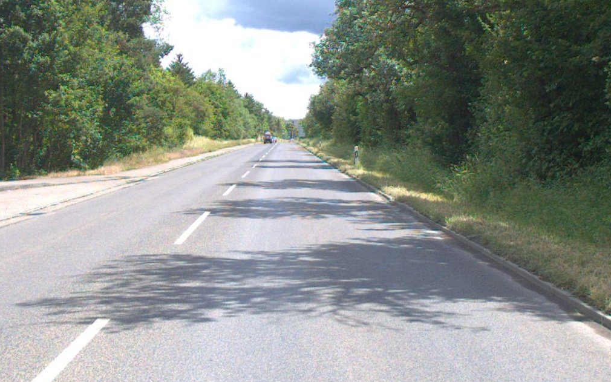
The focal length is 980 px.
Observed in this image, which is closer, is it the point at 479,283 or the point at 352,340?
the point at 352,340

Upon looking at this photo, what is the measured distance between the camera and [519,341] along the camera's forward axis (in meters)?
7.62

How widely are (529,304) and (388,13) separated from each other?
2405 centimetres

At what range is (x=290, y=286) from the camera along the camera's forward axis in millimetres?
10194

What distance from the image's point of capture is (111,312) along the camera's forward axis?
875cm

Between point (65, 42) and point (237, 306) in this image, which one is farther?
point (65, 42)

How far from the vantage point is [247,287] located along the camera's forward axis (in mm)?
10303

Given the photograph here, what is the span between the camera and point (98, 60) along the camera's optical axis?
152ft

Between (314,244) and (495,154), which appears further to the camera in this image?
(495,154)

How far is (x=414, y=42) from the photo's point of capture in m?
32.6

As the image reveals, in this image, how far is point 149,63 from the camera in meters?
56.2

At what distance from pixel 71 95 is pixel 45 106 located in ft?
5.05

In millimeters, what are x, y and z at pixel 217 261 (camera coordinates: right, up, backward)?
(-1101, -836, -12264)

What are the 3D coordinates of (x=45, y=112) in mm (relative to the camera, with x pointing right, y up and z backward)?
(-11375, 3254, -42627)

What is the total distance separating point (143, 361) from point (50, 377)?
2.30 ft

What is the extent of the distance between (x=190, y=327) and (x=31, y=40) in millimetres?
35429

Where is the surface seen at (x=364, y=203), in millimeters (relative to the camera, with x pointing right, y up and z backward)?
(1430, -272, -23774)

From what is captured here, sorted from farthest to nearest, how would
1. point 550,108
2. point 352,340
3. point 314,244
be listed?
1. point 550,108
2. point 314,244
3. point 352,340

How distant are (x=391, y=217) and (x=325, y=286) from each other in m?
9.33

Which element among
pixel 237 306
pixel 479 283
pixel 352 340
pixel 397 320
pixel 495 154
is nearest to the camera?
pixel 352 340

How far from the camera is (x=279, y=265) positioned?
11.7 meters

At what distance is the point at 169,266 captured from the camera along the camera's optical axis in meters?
11.9

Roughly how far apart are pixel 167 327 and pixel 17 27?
3620 cm
